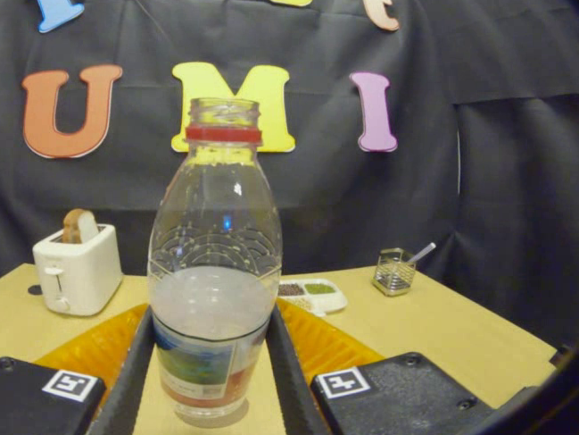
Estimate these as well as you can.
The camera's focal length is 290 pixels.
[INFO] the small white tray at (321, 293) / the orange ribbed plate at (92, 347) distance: 59.3 cm
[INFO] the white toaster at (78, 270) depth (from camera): 39.1 cm
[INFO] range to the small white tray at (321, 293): 64.2 cm
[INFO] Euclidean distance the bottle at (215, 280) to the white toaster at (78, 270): 43.6 cm
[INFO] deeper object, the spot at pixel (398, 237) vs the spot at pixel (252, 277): the spot at pixel (398, 237)
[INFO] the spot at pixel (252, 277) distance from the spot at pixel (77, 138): 82.0 cm
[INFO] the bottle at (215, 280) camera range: 10.6 cm
